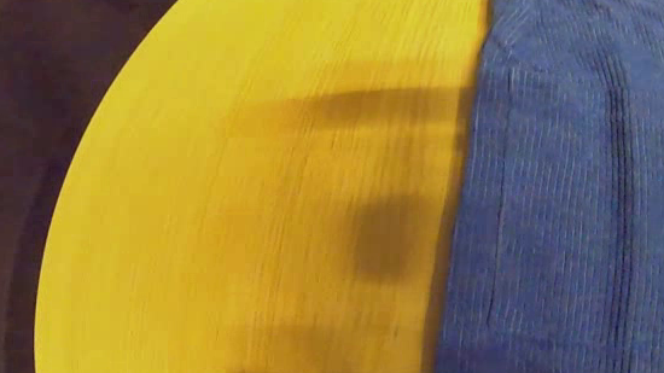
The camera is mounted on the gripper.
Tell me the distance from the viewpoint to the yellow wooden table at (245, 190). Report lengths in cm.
22.9
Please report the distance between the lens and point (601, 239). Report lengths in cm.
13.4
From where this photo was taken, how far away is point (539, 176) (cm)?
15.8
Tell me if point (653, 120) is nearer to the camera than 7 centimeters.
no
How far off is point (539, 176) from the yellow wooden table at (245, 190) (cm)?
16.1
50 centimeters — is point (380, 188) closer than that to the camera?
yes
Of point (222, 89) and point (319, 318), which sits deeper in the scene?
point (222, 89)
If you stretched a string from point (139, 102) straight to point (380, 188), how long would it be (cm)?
27.9
